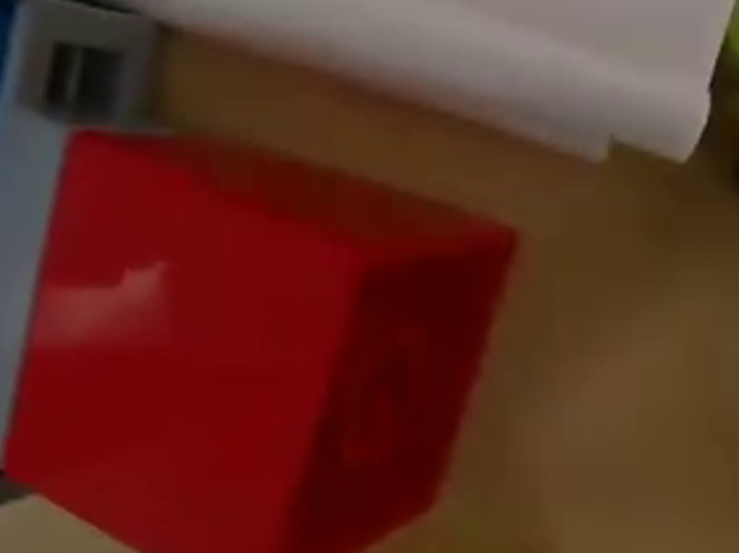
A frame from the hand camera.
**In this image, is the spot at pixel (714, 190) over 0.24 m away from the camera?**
No.

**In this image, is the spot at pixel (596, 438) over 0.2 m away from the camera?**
No.

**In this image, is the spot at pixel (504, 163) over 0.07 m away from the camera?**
Yes.

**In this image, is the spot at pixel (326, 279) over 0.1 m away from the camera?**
No.

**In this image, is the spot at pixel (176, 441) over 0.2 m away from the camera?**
No.

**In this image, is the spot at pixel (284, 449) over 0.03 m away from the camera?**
Yes.

